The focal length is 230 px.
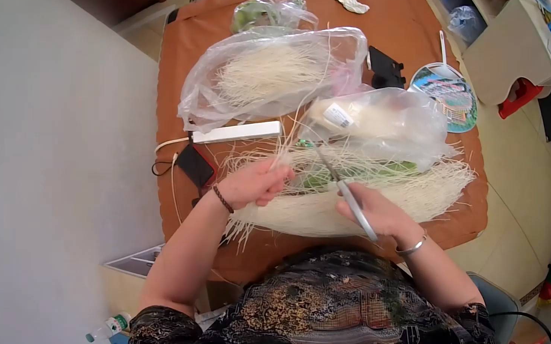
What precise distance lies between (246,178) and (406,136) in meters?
0.353

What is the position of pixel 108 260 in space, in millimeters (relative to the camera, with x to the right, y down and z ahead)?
(-692, 386, 729)

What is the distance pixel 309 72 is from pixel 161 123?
0.449m

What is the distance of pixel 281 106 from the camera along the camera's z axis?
0.546m

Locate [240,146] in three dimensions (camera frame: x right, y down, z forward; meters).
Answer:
(-0.089, -0.065, 0.589)

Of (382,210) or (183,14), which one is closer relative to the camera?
(382,210)

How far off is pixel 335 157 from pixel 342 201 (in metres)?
0.196

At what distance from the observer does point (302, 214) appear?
48.0 centimetres

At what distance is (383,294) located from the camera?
22.6 centimetres

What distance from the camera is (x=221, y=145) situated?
605 mm

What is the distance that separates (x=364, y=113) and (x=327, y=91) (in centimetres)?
12.1

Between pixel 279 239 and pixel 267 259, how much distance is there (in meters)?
0.066

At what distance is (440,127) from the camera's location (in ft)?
1.210

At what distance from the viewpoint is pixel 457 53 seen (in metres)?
1.132

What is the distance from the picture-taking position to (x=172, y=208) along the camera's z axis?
0.605m

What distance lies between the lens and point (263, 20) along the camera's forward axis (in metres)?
0.565

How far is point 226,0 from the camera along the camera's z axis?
615mm

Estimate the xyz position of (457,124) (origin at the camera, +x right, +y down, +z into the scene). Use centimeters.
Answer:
(49.8, -11.7, 47.6)

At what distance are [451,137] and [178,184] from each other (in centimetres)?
77.4
